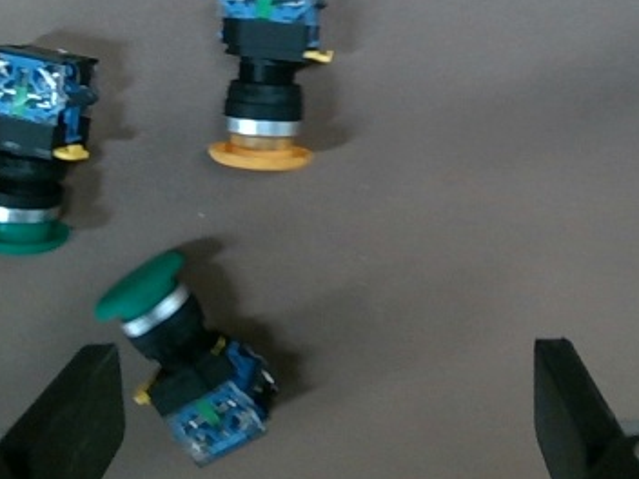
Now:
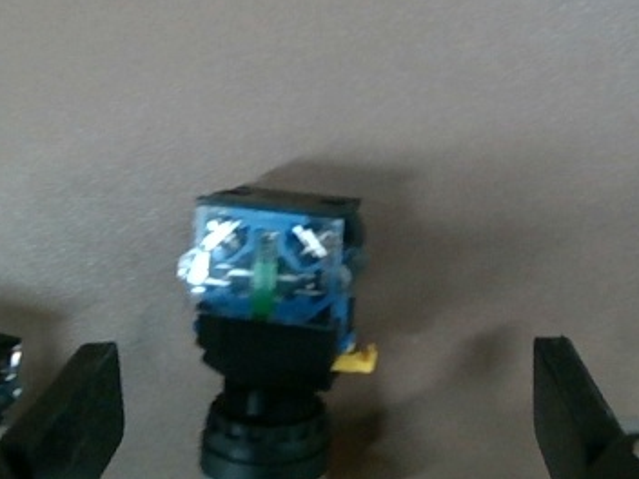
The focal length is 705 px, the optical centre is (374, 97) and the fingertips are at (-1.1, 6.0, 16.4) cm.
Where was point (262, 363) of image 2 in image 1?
[262, 46]
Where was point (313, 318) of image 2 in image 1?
[295, 19]
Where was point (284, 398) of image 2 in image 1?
[276, 72]
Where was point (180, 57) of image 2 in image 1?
out of view
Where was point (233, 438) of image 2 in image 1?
[246, 91]
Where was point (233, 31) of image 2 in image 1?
out of view
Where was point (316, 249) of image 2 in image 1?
out of view
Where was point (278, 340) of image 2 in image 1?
[273, 31]
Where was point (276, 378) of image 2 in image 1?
[272, 55]
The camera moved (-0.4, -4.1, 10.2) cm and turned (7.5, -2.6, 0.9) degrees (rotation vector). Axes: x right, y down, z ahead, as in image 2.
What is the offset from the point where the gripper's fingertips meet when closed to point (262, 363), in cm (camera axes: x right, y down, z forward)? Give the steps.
Match in image 1: (262, 46)
Lens distortion: small
With the camera's turn undone = (262, 46) rotated by (-7.5, 2.6, -0.9) degrees = (295, 140)
Disparity in y = 140 - 363 = -223 px
Pixels from centre = 140 - 97 = 43 px
Depth = (focal length * move down - pixels from centre * move ahead) / disparity = (705 * (-4.1) - 43 * 10.2) / (-223) = (-2890.5 - 438.6) / (-223) = -3329.1 / (-223) = 14.9 cm
Right of the camera = (x - centre x) * depth / focal length = (262 - 374) * 14.9 / 705 = -2.4 cm
Down from the camera = (y - centre y) * depth / focal length = (363 - 97) * 14.9 / 705 = 5.6 cm
Offset = (right, down, depth) - fingertips = (-2.4, 5.6, 14.9) - (-1.1, 6.0, 16.4) = (-1.3, -0.4, -1.5) cm
Would the fingertips close on that exact spot? yes
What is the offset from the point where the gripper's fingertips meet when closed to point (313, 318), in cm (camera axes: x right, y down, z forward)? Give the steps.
Match in image 1: (295, 19)
Lens distortion: small
With the camera's turn undone = (295, 19) rotated by (-7.5, 2.6, -0.9) degrees = (327, 113)
Disparity in y = 113 - 318 = -205 px
Pixels from centre = 113 - 97 = 16 px
Depth = (focal length * move down - pixels from centre * move ahead) / disparity = (705 * (-4.1) - 16 * 10.2) / (-205) = (-2890.5 - 163.2) / (-205) = -3053.7 / (-205) = 14.9 cm
Right of the camera = (x - centre x) * depth / focal length = (313 - 374) * 14.9 / 705 = -1.3 cm
Down from the camera = (y - centre y) * depth / focal length = (318 - 97) * 14.9 / 705 = 4.7 cm
Offset = (right, down, depth) - fingertips = (-1.3, 4.7, 14.9) - (-1.1, 6.0, 16.4) = (-0.2, -1.3, -1.5) cm
Would the fingertips close on that exact spot? maybe
